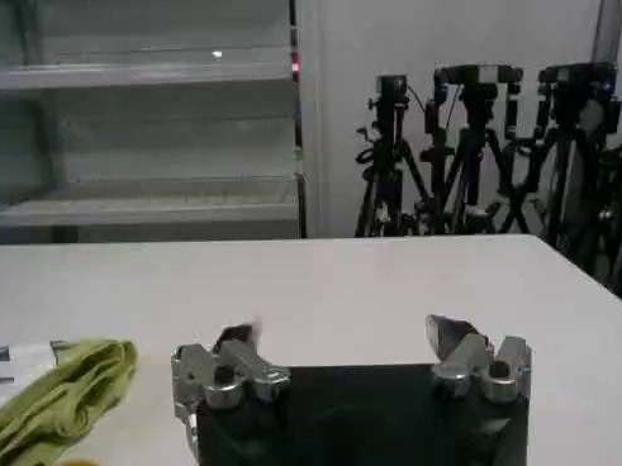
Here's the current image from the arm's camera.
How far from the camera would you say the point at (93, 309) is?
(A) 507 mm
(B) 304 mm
(A) 507 mm
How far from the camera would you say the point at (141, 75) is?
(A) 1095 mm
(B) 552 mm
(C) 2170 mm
(A) 1095 mm
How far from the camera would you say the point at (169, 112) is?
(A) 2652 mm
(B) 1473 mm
(B) 1473 mm
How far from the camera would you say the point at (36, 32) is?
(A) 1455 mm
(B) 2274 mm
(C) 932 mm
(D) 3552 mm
(A) 1455 mm
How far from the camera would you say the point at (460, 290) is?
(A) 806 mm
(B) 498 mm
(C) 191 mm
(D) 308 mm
(B) 498 mm
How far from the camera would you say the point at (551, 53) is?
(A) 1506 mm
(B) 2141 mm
(A) 1506 mm
